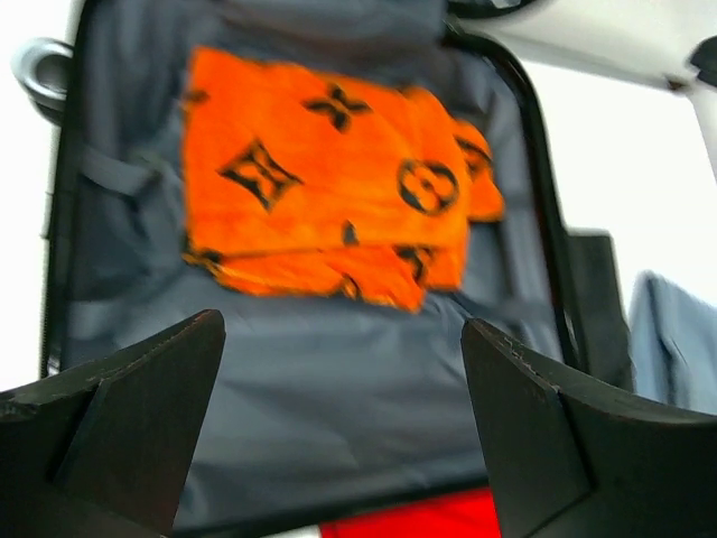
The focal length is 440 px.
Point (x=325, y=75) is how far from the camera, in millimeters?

412

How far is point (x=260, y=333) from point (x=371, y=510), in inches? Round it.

7

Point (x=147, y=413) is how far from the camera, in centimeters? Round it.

10

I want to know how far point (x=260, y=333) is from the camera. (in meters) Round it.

0.38

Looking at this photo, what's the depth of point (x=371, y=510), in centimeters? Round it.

30

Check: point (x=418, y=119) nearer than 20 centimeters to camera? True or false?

False

